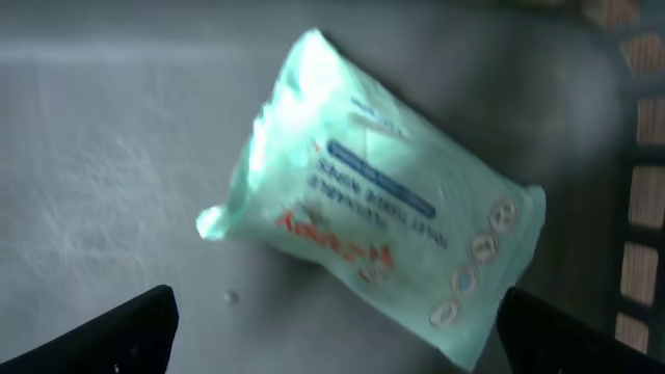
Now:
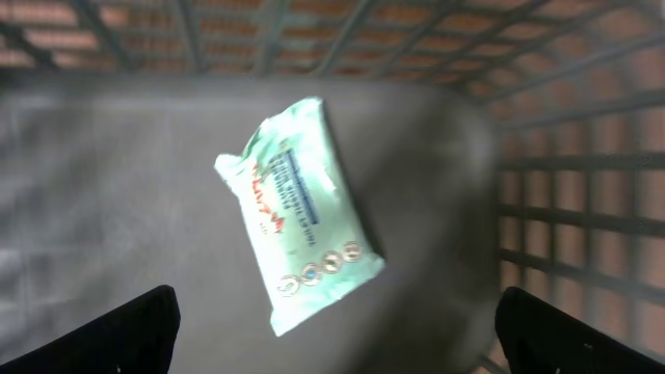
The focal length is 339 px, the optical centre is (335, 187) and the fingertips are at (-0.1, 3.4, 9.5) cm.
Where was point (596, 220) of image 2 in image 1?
out of view
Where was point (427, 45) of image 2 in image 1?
out of view
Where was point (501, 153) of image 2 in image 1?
[631, 132]
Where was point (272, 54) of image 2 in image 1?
out of view
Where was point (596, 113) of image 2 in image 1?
out of view
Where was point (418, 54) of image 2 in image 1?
out of view
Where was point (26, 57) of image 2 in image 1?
out of view
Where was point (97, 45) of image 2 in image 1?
out of view
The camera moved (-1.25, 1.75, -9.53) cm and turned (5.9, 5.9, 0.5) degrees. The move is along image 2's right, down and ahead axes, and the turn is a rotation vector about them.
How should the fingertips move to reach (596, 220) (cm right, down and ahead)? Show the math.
Same point in image 1: out of view, so can't triangulate
Depth by eye ≈ 20.1 cm
Right of the camera ≈ 15.8 cm
Down from the camera ≈ 2.0 cm
Offset = (right, down, depth) - fingertips = (15.8, 2.0, 20.1) - (-0.1, 3.4, 9.5) = (15.9, -1.4, 10.6) cm
If I closed now, would that point be between the fingertips? no
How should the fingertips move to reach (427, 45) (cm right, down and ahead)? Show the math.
Same point in image 1: out of view, so can't triangulate
Depth by eye ≈ 18.1 cm
Right of the camera = (x - centre x) * depth / focal length = (427 - 335) * 18.1 / 339 = 4.9 cm
Down from the camera = (y - centre y) * depth / focal length = (45 - 187) * 18.1 / 339 = -7.6 cm
Offset = (right, down, depth) - fingertips = (4.9, -7.6, 18.1) - (-0.1, 3.4, 9.5) = (5.0, -11.0, 8.6) cm
If I closed now, would that point be between the fingertips? no
